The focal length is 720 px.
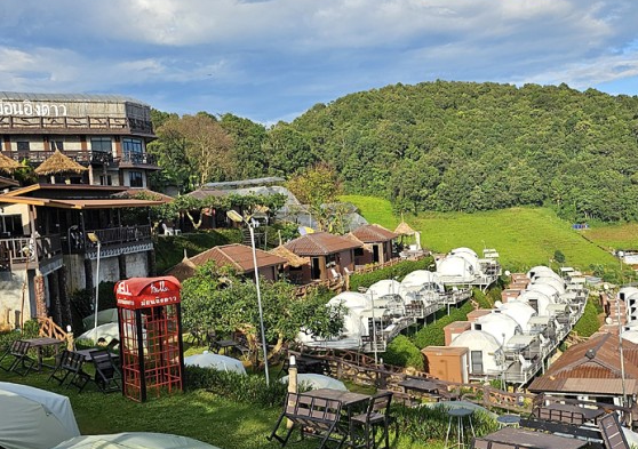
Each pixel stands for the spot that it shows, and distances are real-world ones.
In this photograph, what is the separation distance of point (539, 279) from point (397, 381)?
3057 centimetres

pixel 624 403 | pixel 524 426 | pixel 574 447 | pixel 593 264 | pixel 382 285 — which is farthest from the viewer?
pixel 593 264

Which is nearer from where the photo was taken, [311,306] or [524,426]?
[524,426]

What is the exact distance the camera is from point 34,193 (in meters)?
31.5

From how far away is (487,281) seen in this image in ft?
156

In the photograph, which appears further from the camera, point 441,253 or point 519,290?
point 441,253

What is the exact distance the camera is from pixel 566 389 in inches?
801

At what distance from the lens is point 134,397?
1544cm

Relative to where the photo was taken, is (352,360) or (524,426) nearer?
(524,426)

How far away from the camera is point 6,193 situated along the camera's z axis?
26.3 meters

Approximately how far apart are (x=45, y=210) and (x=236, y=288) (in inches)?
443

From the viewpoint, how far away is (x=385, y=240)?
51196 millimetres

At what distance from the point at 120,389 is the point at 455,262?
33259 mm

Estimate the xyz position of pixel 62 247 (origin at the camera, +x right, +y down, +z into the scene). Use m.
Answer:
(-9.88, 0.95, 29.49)

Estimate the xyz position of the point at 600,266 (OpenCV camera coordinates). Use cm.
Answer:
(2588, 385, 6373)

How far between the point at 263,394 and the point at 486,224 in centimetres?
6659

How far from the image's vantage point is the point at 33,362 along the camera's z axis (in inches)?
731

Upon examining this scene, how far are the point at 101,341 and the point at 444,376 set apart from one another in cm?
1334

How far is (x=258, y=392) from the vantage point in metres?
14.4

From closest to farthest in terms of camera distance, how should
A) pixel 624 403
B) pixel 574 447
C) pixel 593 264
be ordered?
pixel 574 447 < pixel 624 403 < pixel 593 264

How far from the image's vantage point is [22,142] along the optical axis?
1910 inches

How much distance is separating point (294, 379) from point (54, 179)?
96.3 ft

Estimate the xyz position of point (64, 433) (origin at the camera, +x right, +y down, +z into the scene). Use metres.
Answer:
(-3.27, 2.73, 9.68)
